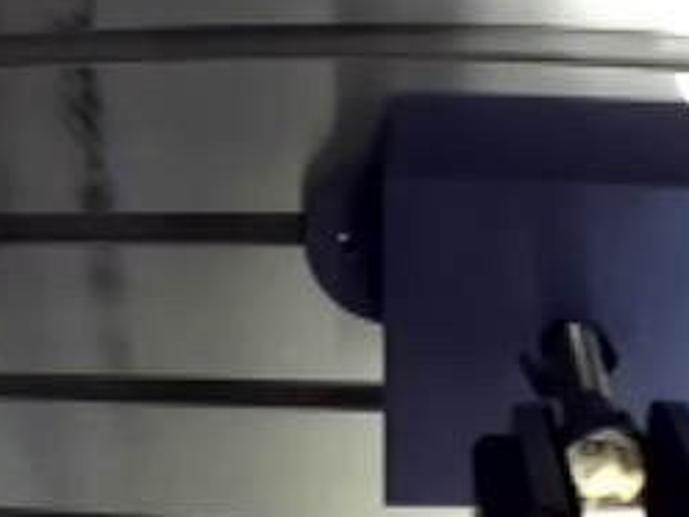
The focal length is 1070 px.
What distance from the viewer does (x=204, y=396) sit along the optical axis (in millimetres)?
306

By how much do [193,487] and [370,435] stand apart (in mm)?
58

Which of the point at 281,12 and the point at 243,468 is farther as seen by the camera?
the point at 243,468

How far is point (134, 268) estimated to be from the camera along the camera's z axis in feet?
0.945

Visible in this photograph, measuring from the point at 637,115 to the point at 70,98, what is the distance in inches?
5.61

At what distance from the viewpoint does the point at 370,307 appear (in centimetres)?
27.6

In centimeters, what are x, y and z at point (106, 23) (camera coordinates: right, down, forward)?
(-6.0, -6.0, 26.2)

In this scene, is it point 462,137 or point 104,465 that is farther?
point 104,465

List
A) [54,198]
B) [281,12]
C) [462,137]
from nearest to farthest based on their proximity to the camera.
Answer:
[462,137] < [281,12] < [54,198]

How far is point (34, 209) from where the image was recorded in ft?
0.929

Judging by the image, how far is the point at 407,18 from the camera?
0.840 ft

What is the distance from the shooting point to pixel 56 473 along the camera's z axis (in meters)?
0.317

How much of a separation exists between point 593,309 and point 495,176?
0.109 ft

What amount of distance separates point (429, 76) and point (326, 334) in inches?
3.03

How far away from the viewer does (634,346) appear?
0.686 feet

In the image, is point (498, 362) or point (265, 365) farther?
point (265, 365)

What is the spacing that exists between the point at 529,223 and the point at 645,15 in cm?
8.2

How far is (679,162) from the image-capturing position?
0.211 m

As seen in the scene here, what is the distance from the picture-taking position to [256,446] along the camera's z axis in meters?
0.308

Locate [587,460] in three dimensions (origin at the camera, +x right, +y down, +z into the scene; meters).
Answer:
(0.039, 0.032, 0.167)

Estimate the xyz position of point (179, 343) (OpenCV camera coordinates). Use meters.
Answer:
(-0.046, 0.023, 0.296)

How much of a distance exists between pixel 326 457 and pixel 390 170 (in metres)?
0.128

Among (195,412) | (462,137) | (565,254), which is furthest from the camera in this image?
(195,412)
